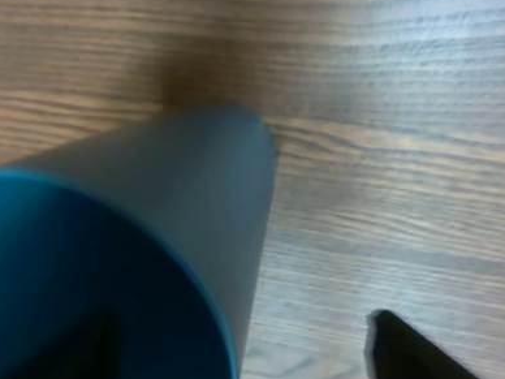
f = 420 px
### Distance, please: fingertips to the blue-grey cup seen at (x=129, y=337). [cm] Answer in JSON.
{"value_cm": 8}

